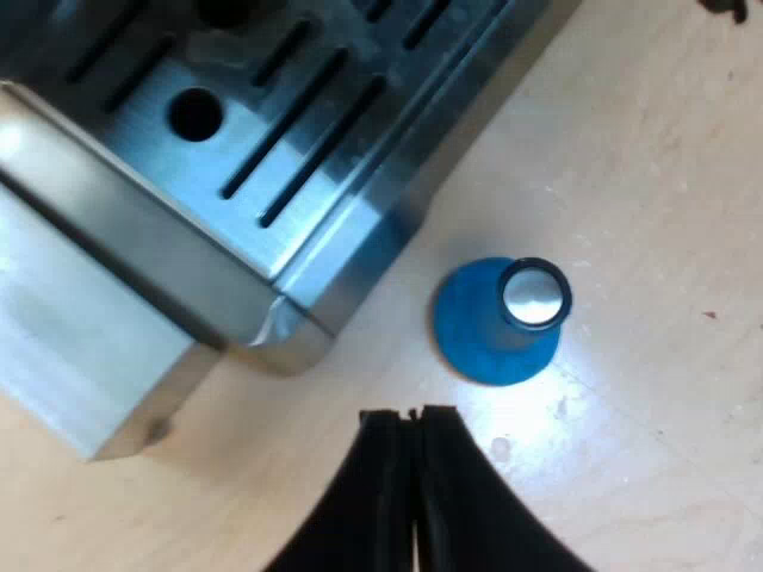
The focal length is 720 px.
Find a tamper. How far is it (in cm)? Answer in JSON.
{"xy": [498, 322], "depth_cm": 22.5}
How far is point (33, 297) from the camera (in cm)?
22.5
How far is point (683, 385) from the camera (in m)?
0.28
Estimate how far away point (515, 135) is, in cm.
29.5
